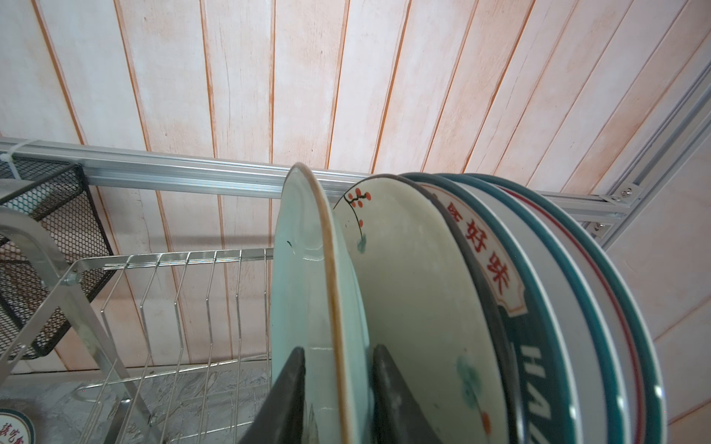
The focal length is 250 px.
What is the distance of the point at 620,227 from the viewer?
0.416m

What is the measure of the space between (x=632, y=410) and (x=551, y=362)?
0.028 m

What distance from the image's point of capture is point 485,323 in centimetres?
7.9

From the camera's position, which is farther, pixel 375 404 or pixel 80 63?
pixel 80 63

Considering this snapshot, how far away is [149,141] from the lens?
0.972 feet

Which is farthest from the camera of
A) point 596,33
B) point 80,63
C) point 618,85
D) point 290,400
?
point 618,85

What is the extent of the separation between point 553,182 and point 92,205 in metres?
0.639

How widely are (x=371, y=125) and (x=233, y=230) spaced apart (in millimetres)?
244

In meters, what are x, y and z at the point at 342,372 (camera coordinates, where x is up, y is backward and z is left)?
(-0.037, -0.063, -0.001)

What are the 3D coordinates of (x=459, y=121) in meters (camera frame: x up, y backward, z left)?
(0.124, -0.338, -0.166)

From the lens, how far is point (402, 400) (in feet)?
0.216

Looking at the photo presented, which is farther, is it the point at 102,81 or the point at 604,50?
the point at 604,50

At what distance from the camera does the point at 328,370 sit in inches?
2.60

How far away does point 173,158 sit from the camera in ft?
0.947

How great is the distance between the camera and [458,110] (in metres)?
0.331

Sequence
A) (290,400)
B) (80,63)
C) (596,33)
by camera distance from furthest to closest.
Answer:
(596,33) > (80,63) > (290,400)

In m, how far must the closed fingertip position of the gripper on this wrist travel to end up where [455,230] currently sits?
0.066

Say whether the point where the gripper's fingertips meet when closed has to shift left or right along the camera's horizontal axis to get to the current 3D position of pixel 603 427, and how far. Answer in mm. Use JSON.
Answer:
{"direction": "right", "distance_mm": 82}

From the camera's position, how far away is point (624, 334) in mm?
87

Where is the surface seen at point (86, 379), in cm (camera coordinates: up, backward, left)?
(-26.1, -42.4, 42.9)

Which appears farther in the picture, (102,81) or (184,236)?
(184,236)

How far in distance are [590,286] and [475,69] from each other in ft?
0.988

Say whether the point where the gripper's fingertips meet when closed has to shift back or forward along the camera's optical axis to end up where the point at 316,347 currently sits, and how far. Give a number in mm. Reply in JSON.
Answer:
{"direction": "back", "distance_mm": 22}

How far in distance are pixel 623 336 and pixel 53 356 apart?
70.4 centimetres

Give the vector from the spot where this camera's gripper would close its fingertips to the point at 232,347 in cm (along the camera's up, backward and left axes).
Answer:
(-18.9, -39.3, 20.5)

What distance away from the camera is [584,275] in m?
0.097

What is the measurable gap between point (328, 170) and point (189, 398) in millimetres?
432
